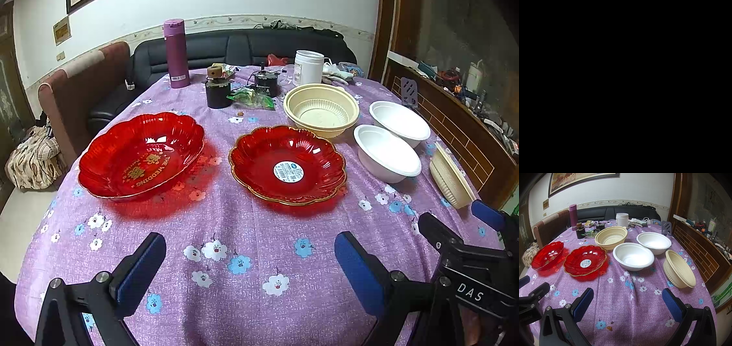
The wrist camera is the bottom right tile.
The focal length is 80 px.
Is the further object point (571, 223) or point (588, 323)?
point (571, 223)

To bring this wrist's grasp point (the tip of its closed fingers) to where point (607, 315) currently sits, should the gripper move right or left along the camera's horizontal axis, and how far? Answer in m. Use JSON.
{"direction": "left", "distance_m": 0.046}

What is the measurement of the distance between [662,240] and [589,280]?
345mm

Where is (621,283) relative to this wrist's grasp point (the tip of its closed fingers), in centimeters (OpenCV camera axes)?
(-1.8, 1.6, 9.7)

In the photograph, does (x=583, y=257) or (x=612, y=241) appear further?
(x=612, y=241)

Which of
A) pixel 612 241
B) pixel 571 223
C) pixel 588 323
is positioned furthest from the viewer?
pixel 571 223

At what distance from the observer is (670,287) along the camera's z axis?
0.203 m

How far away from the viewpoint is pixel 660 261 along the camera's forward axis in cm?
29.8

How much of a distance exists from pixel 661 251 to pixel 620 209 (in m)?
1.389

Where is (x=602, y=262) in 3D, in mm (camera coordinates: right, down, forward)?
(-80, -8, 250)

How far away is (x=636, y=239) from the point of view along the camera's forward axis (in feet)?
1.052

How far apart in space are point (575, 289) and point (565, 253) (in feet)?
0.697

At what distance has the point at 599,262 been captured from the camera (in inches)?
10.33

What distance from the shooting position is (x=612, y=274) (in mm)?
243

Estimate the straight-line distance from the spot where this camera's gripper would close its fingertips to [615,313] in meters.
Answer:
0.086

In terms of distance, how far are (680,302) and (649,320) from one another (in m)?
0.120

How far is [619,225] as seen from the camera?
1.619 feet

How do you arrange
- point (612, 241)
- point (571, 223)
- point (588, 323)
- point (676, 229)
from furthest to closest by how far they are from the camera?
point (676, 229) > point (571, 223) > point (612, 241) > point (588, 323)

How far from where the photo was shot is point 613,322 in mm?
145

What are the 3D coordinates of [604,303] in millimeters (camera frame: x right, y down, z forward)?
(-58, 93, 177)

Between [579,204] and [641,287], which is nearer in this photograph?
[641,287]

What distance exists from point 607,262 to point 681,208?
5.088 feet

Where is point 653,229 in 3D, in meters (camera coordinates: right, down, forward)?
(0.196, -0.261, 0.557)

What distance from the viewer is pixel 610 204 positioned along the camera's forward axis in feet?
4.342

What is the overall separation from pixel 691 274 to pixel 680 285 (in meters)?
0.094

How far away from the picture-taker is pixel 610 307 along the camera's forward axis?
0.171 m

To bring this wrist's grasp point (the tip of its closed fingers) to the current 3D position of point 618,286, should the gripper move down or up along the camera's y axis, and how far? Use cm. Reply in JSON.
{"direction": "down", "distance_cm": 2.2}
